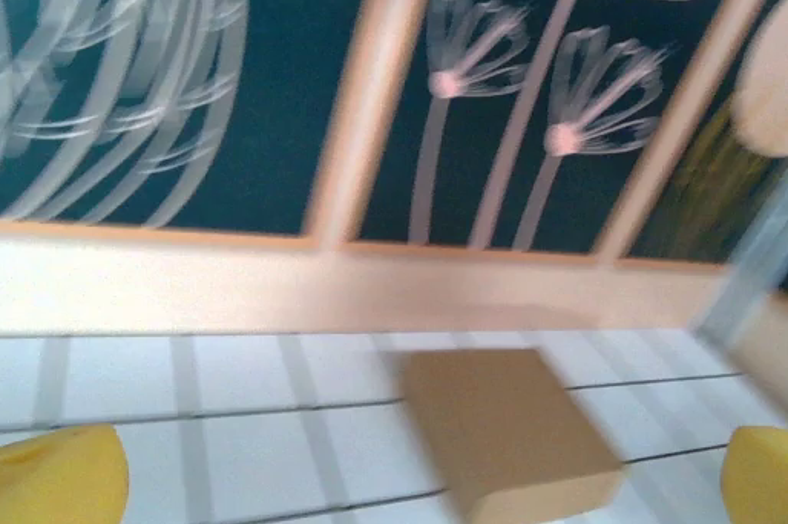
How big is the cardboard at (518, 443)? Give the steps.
Actual span ≈ 16.2 cm
Opposite edges: (475, 349), (553, 519)
Span in the image = sqrt((553 - 475)^2 + (519 - 349)^2) = 187 px
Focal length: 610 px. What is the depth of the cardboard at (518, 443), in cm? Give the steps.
Distance from the camera = focal length * actual span / span in the image = 610 * 16.2 / 187 = 52.8 cm
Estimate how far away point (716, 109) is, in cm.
66.0
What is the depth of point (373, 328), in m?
0.649
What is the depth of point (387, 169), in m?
0.547
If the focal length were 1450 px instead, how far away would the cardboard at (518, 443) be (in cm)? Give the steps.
Distance from the camera = focal length * actual span / span in the image = 1450 * 16.2 / 187 = 125.6 cm
